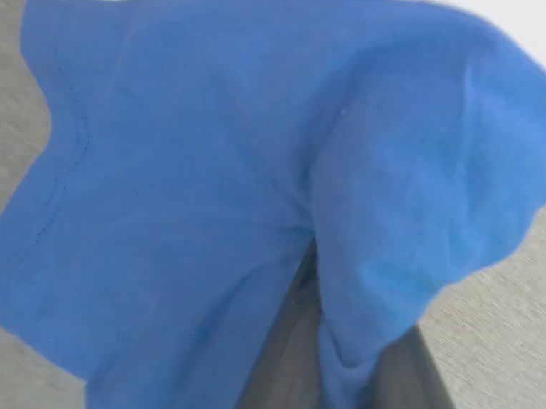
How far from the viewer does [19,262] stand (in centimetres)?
15.9

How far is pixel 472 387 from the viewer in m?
0.167

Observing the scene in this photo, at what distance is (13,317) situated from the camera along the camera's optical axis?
0.161 m

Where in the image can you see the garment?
[197, 129]

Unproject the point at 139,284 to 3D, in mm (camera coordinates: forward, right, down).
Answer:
(149, -52, 32)

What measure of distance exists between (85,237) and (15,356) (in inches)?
2.46

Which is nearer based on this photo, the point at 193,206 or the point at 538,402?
the point at 193,206

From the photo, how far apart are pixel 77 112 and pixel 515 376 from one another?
0.243 m

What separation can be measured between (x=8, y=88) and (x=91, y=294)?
0.088m

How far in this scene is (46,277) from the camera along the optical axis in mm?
157

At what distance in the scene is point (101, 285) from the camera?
152mm

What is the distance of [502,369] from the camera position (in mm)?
168

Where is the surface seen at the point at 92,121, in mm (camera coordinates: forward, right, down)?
(150, -69, -33)

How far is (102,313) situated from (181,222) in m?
0.048

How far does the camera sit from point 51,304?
0.158m

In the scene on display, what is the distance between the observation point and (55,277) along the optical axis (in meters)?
0.156
